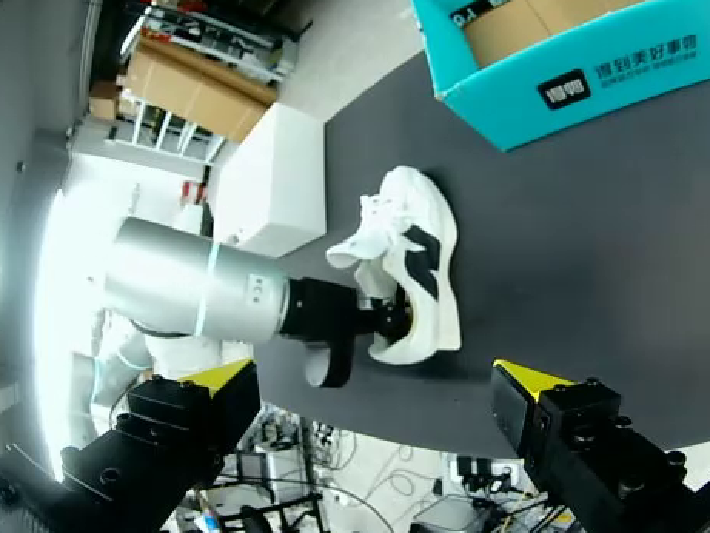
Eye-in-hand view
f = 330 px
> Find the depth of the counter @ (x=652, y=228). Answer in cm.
24.1cm
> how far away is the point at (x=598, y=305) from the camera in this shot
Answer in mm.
287mm
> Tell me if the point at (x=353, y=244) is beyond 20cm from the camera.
yep
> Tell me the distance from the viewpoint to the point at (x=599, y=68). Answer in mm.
213mm
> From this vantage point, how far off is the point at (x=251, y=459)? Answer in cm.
174.7cm
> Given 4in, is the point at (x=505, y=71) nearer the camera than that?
nope
